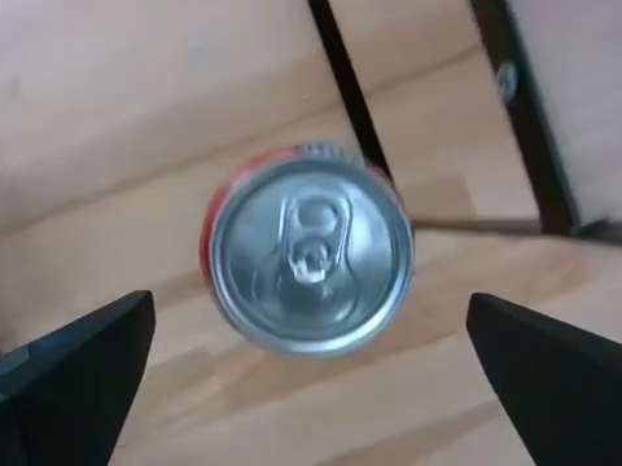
The forward offset of the red can at 307,264 from the gripper's fingertips along the approach axis is 5 mm.
The sideways and vertical offset from the gripper's axis to the red can at 307,264 is 1 mm to the left and 11 mm up.
